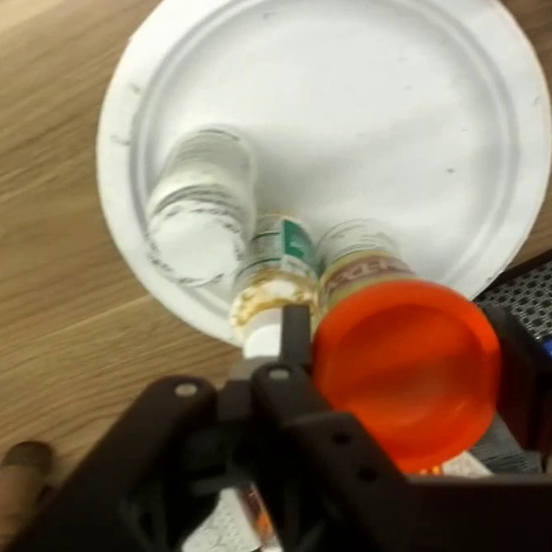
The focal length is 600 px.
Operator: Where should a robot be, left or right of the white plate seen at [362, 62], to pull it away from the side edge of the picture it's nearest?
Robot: Left.
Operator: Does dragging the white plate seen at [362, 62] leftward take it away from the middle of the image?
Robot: No.
